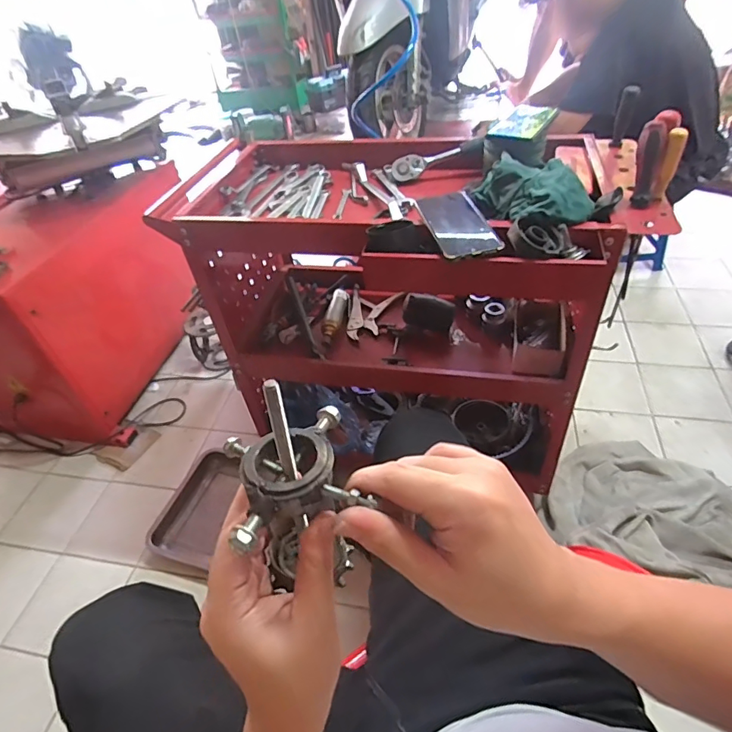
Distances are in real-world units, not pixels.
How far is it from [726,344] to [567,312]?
698 millimetres

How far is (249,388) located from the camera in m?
0.985

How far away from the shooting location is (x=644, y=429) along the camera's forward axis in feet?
3.858

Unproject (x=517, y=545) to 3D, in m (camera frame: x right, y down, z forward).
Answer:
(0.072, 0.085, 0.222)

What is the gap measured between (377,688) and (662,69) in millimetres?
1306

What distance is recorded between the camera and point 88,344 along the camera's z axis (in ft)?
4.490

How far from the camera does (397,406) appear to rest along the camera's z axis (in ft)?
3.900

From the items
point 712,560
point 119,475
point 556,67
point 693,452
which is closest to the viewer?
point 712,560

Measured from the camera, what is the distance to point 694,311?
141.2 cm

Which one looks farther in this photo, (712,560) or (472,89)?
(472,89)

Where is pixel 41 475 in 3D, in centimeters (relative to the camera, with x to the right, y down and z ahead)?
(-86.7, 29.2, 125.9)

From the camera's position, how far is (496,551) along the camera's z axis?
215 mm

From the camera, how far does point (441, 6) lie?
1.307m

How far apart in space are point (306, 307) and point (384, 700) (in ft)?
2.657

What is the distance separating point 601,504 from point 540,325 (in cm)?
43.5

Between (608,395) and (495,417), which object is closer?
(495,417)

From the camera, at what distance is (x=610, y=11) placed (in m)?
1.095

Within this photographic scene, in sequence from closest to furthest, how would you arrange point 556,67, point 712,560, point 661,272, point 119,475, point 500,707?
point 500,707, point 712,560, point 119,475, point 661,272, point 556,67

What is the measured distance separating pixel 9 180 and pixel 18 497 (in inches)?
32.12

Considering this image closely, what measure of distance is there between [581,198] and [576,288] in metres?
0.140

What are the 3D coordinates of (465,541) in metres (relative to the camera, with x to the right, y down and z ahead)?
(0.045, 0.080, 0.214)

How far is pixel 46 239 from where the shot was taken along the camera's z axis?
4.357 feet

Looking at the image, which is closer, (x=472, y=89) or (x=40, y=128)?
(x=40, y=128)
